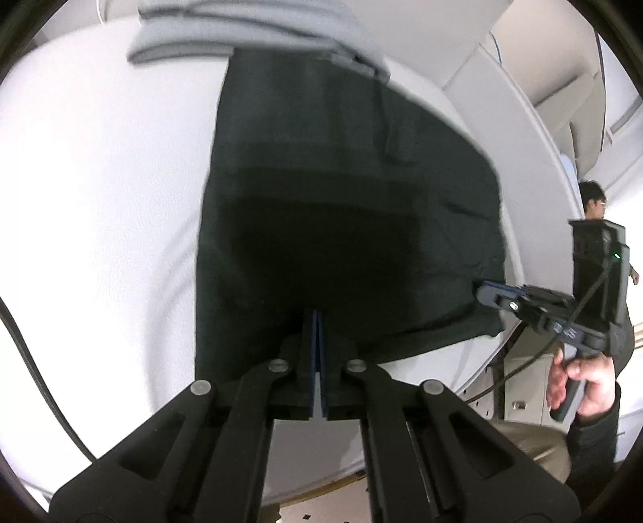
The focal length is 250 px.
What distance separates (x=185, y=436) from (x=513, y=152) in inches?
26.80

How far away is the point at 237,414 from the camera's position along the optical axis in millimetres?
56

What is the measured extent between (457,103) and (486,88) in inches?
4.20

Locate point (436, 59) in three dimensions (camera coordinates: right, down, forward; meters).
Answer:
(0.309, -0.519, 0.441)

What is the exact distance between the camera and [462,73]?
1.504ft

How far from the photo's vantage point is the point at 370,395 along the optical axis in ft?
0.213

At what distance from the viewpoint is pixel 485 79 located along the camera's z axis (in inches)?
16.16

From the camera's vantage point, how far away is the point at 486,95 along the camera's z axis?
42.6cm

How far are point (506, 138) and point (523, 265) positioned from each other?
30.5cm

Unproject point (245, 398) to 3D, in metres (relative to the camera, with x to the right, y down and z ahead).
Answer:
(-0.021, 0.041, 0.063)

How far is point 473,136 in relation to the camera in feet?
1.642

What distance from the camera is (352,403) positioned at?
0.217 ft

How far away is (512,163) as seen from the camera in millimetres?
422
